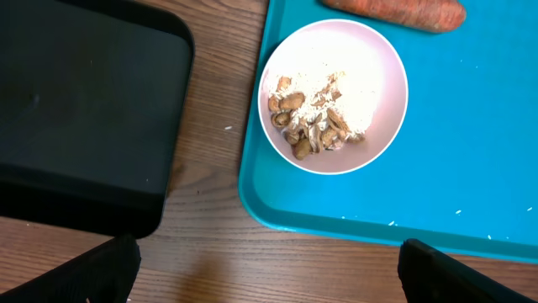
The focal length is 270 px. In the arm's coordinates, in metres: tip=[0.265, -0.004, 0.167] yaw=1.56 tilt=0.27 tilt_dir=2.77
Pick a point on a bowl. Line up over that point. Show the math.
Bowl: pixel (357, 45)
Going straight down, the gripper lands at: (251, 153)
Error right in the picture ≈ 0.085 m
Error up in the picture ≈ 0.093 m
Picture right, in the arm's axes = (cos(yaw), sin(yaw)) = (cos(1.56), sin(1.56)) = (0.011, 1.000)
Picture up, in the arm's axes = (-sin(yaw), cos(yaw)) = (-1.000, 0.011)
Move = error right × picture right + error up × picture up = 0.085 × (0.011, 1.000) + 0.093 × (-1.000, 0.011) = (-0.092, 0.086) m
Goal = tip + move = (0.265, -0.004) + (-0.092, 0.086) = (0.173, 0.082) m
Distance to move = √((-0.092)² + 0.086²) = 0.126 m
Lined up before the move (within 0.02 m)? 0.126 ≥ 0.02, so no
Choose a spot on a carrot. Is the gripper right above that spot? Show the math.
Carrot: pixel (435, 16)
Going straight down, the gripper lands at: (251, 153)
Error right in the picture ≈ 0.155 m
Error up in the picture ≈ 0.120 m
Picture right, in the arm's axes = (cos(yaw), sin(yaw)) = (cos(1.56), sin(1.56)) = (0.011, 1.000)
Picture up, in the arm's axes = (-sin(yaw), cos(yaw)) = (-1.000, 0.011)
Move = error right × picture right + error up × picture up = 0.155 × (0.011, 1.000) + 0.120 × (-1.000, 0.011) = (-0.118, 0.156) m
Goal = tip + move = (0.265, -0.004) + (-0.118, 0.156) = (0.147, 0.152) m
Distance to move = √((-0.118)² + 0.156²) = 0.196 m
Lined up (within 0.02 m)? 0.196 ≥ 0.02, so no
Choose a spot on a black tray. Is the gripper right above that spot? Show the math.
Black tray: pixel (97, 54)
Going straight down, the gripper lands at: (251, 153)
Error right in the picture ≈ -0.130 m
Error up in the picture ≈ 0.087 m
Picture right, in the arm's axes = (cos(yaw), sin(yaw)) = (cos(1.56), sin(1.56)) = (0.011, 1.000)
Picture up, in the arm's axes = (-sin(yaw), cos(yaw)) = (-1.000, 0.011)
Move = error right × picture right + error up × picture up = -0.130 × (0.011, 1.000) + 0.087 × (-1.000, 0.011) = (-0.088, -0.129) m
Goal = tip + move = (0.265, -0.004) + (-0.088, -0.129) = (0.177, -0.133) m
Distance to move = √((-0.088)² + (-0.129)²) = 0.156 m
Lined up (within 0.02 m)? 0.156 ≥ 0.02, so no
